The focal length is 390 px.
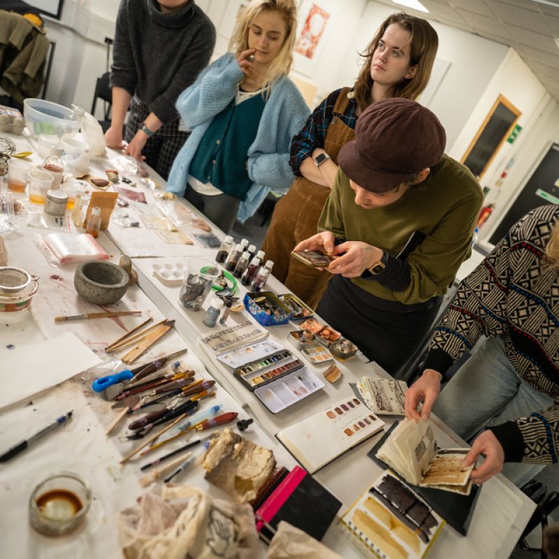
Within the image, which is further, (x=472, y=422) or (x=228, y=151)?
(x=228, y=151)

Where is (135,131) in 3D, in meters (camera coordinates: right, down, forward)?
(-0.89, -0.92, 2.43)

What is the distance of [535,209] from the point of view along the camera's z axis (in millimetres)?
1254

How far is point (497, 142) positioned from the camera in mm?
5258

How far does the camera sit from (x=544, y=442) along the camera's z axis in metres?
1.06

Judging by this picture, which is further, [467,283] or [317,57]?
[317,57]

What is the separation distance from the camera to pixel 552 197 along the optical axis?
6141 millimetres

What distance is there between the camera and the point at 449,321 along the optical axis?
53.7 inches

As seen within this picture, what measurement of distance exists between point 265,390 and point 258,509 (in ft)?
1.13

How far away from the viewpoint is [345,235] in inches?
62.6

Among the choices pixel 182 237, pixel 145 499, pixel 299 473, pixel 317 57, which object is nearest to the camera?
pixel 145 499

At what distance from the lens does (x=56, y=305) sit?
1.08 metres

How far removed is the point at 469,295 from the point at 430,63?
3.01 ft

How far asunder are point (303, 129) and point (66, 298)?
1.24 metres

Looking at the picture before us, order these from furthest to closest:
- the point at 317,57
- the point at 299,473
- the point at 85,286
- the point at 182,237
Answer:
the point at 317,57
the point at 182,237
the point at 85,286
the point at 299,473

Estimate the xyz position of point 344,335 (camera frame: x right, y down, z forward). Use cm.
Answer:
(26, 22, 159)

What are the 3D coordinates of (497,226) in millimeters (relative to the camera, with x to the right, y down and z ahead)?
(3748, -918, 6734)

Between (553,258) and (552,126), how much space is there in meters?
6.61

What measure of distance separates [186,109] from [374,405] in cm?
162

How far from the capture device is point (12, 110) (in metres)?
2.06

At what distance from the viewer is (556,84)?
5.16 meters

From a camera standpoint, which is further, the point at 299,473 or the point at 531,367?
the point at 531,367

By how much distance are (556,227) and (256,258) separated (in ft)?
3.20
